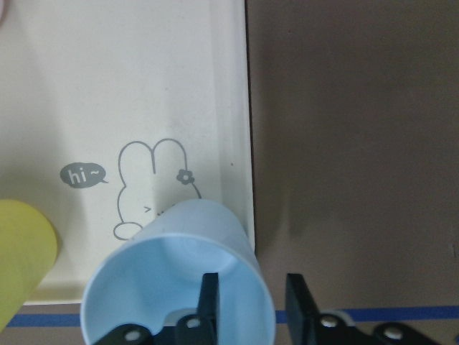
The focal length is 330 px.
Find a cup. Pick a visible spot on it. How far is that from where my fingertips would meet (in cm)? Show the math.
Where the fingertips would meet: at (257, 293), depth ≈ 16.0 cm
Cup: at (148, 280), depth ≈ 18.5 cm
Forward = object depth − fingertip depth = 18.5 − 16.0 = 2.5 cm
Right of the fingertips ≈ -5.8 cm
Down from the fingertips ≈ 0.2 cm
Straight-line distance = √(forward² + right² + down²) = √(2.5² + (-5.8)² + 0.2²) = 6.3 cm
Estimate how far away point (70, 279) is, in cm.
21.9
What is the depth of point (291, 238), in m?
0.21
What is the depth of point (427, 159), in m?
0.20
